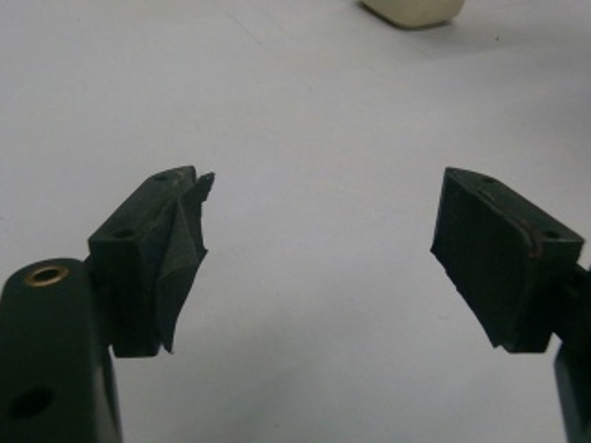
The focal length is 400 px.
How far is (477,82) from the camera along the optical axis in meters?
0.30

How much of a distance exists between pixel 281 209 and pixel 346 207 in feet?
0.10

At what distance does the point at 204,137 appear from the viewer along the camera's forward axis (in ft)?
0.70

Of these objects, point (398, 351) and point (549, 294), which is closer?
point (549, 294)

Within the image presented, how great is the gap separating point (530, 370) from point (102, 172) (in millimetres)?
198

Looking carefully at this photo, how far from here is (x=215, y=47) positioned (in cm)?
28.1

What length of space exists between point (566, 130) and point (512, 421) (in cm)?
21.4

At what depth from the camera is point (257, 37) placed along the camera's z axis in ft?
0.98

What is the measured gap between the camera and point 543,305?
7.8 cm

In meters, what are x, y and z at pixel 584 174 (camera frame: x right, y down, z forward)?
(0.172, -0.028, 0.235)

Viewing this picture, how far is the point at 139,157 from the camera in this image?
0.641 feet

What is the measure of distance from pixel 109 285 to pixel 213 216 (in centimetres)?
10.1

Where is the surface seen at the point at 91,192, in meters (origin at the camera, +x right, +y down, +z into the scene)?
(-0.090, -0.013, 0.176)

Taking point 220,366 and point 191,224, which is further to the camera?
point 220,366

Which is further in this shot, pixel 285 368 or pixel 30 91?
pixel 30 91

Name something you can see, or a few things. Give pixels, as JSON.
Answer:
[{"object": "cup", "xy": [414, 10]}]

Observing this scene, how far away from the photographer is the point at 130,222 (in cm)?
7.9

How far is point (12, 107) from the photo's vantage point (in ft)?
0.68
